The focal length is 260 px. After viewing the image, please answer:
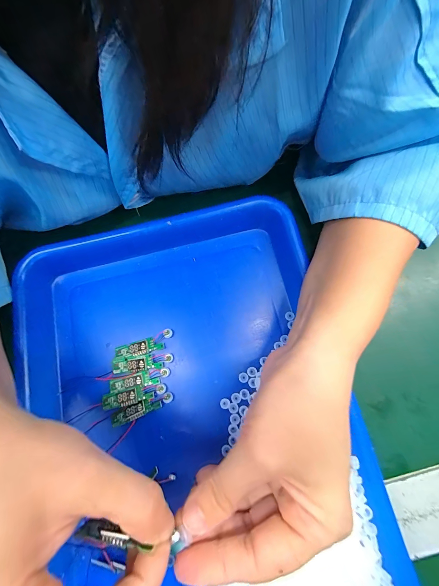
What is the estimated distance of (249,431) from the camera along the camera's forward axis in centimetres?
12.2

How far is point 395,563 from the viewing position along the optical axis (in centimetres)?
16.6

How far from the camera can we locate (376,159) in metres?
0.179

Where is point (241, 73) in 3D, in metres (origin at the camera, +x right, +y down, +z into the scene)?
(0.012, -0.120, 0.141)

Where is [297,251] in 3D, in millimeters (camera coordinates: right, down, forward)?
(65, -35, 217)

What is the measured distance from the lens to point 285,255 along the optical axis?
0.227 metres

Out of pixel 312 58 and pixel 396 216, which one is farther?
pixel 396 216

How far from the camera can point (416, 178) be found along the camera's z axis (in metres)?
0.162

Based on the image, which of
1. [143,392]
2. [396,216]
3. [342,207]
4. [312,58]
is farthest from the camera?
[143,392]

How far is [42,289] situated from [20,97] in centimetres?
14.6

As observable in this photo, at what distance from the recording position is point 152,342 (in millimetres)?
223

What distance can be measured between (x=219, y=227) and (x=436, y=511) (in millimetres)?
290

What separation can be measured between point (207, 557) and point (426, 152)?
25.7cm

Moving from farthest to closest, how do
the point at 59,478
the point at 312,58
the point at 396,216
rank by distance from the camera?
the point at 396,216 → the point at 312,58 → the point at 59,478

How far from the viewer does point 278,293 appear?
23.4cm

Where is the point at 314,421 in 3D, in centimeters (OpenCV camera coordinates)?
(4.3, 5.8, 11.7)

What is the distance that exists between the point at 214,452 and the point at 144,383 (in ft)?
0.254

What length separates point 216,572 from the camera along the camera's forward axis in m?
0.115

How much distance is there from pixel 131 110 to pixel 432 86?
176mm

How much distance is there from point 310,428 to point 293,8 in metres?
0.197

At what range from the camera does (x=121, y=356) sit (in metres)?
0.221

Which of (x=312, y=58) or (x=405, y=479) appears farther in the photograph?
(x=405, y=479)
